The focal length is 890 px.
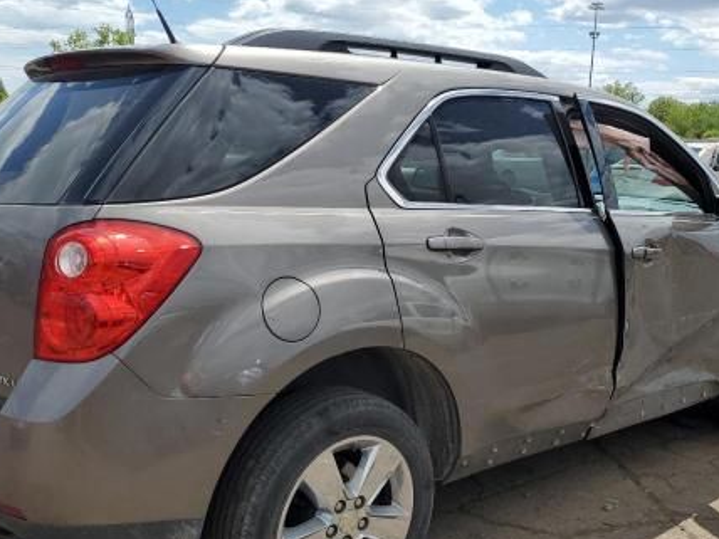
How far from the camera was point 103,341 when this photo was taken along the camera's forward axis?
2.19m

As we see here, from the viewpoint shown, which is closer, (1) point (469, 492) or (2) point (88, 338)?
(2) point (88, 338)

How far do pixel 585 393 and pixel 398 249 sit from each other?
3.73ft

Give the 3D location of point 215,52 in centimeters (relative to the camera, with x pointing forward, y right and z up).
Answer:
(259, -41, 62)

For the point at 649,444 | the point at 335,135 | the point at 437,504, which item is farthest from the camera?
the point at 649,444

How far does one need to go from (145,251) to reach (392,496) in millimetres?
1130

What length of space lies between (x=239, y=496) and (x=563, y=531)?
1.61 meters

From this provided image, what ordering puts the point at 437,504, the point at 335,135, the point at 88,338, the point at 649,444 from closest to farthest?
the point at 88,338, the point at 335,135, the point at 437,504, the point at 649,444

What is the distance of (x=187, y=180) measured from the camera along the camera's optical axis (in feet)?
7.88

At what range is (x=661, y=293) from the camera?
3602 millimetres

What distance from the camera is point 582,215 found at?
334cm

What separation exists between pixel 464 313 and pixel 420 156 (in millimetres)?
527

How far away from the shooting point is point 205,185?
2.42 meters

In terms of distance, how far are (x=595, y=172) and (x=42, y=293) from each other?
2.16 m

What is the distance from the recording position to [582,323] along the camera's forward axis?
3250 mm

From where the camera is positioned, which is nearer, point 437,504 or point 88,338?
point 88,338

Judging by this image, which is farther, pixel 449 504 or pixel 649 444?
pixel 649 444

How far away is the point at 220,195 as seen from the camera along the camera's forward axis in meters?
2.43

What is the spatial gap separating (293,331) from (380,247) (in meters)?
0.42

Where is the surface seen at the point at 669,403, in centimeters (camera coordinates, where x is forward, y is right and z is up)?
(384, 136, -59)

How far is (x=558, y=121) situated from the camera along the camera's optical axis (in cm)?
344

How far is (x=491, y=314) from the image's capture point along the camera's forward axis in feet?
9.55

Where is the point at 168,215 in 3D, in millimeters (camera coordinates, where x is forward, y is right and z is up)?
(2308, -492, 138)
